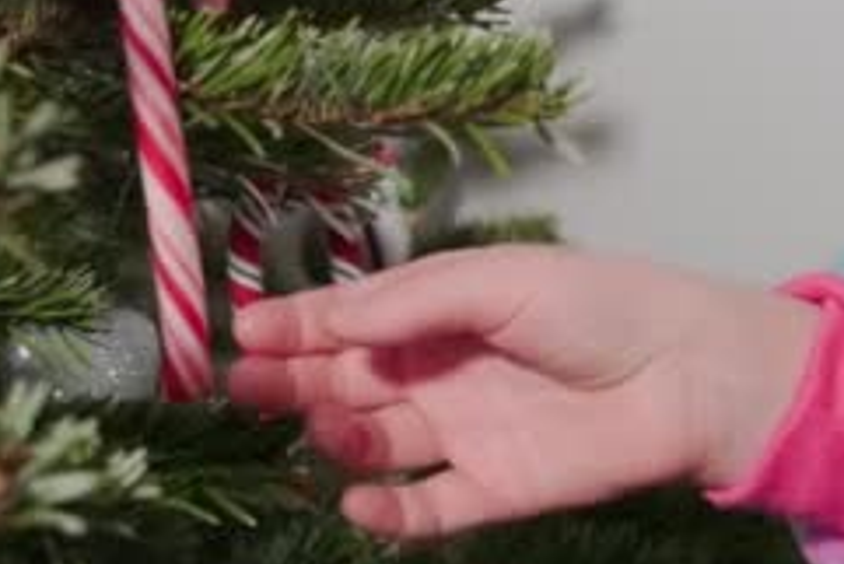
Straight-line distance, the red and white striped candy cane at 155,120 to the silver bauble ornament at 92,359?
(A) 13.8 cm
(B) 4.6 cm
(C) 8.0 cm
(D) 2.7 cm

A

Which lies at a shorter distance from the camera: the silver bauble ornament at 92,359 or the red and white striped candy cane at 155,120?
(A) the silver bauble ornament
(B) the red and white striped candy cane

B

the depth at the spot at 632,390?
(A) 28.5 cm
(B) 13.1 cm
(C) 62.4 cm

C

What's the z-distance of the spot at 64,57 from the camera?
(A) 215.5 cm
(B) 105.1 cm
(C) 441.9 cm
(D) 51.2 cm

D

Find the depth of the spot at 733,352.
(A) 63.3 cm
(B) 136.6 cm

A

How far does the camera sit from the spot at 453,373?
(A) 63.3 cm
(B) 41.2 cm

A

